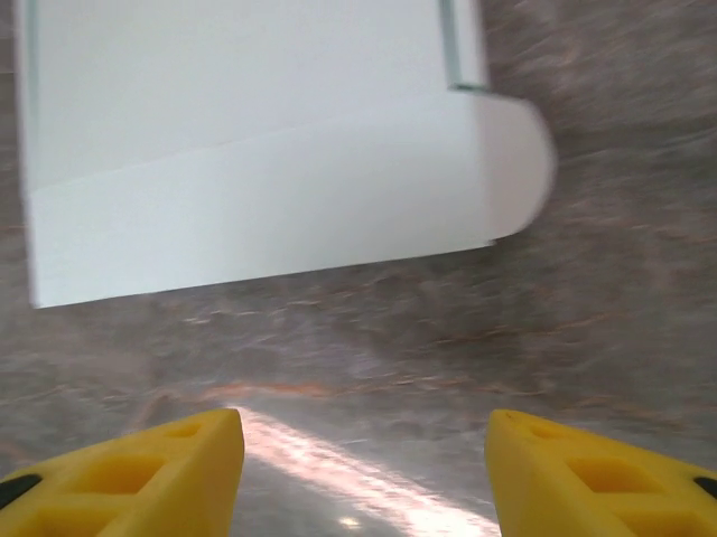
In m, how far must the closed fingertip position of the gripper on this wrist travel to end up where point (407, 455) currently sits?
0.07

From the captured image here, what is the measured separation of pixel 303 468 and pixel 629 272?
12.9 centimetres

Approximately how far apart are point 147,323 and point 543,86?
0.583ft

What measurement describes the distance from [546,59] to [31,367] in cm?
25.2

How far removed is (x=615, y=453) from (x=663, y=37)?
129 mm

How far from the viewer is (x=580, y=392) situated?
0.14 m

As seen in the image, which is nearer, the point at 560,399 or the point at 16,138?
the point at 560,399

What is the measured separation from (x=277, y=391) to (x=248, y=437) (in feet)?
0.07

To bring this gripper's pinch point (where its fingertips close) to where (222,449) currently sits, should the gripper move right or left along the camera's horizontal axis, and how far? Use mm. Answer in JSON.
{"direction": "left", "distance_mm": 27}

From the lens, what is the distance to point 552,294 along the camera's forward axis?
139 millimetres

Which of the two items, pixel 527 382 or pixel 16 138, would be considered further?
pixel 16 138

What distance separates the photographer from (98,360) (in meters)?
0.19

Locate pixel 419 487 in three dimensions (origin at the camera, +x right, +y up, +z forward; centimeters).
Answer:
(1.9, -7.5, 14.8)

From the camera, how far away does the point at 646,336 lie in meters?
0.13

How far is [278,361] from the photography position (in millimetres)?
166

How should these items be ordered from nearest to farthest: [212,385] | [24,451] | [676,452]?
[676,452], [212,385], [24,451]

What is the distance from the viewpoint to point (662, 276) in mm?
130

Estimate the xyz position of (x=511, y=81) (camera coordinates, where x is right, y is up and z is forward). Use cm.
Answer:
(5.0, 6.2, 14.6)

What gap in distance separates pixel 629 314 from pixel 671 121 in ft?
0.20

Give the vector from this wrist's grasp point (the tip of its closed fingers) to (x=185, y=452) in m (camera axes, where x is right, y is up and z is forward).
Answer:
(-0.029, 0.005, -0.023)

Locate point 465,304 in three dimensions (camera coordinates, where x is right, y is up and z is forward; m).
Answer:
(0.034, -0.013, 0.147)

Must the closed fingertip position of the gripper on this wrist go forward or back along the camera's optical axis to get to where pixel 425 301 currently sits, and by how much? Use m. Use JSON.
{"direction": "forward", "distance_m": 0.057}

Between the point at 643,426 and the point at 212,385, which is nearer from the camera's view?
the point at 643,426

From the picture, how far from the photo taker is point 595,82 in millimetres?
138

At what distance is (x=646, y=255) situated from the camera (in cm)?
13.1

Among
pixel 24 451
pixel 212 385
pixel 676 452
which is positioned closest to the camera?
pixel 676 452

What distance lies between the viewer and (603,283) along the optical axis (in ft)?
0.44
